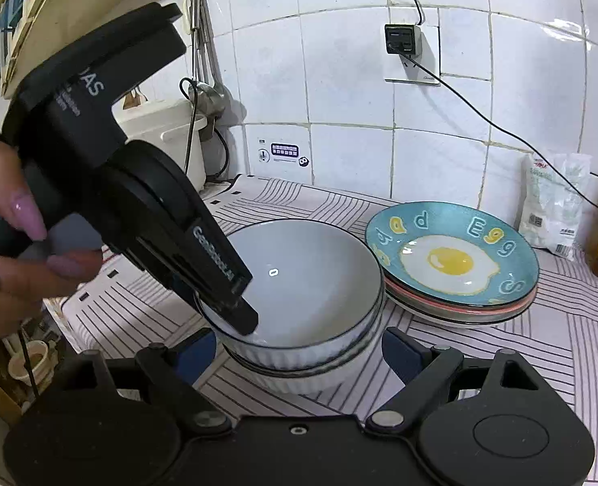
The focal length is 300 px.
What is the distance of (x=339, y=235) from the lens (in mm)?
223

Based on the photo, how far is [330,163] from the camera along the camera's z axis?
1.766 ft

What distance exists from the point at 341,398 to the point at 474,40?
47.4 centimetres

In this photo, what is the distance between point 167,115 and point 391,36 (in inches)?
15.15

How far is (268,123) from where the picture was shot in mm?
558

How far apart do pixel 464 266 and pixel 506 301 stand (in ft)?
0.287

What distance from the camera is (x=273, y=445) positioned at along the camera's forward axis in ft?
0.158

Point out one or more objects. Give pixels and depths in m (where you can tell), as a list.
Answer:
- white appliance (169,134): 0.475 m
- teal fried-egg plate (452,254): 0.319 m
- white ribbed bowl (302,372): 0.160 m
- cable (484,117)

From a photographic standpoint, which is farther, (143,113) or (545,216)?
(143,113)

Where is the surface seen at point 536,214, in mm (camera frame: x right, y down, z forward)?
(333, -47, 328)

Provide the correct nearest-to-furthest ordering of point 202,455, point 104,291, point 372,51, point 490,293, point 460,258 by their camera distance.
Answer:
point 202,455 < point 490,293 < point 460,258 < point 104,291 < point 372,51

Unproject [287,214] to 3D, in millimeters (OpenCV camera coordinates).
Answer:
(-19, -47, 488)

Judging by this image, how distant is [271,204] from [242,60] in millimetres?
300

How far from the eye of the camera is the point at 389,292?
0.265 meters

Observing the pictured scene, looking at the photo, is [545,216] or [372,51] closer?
[545,216]

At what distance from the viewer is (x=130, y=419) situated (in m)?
0.049

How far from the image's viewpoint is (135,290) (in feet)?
1.159

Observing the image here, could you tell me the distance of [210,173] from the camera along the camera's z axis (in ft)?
2.240
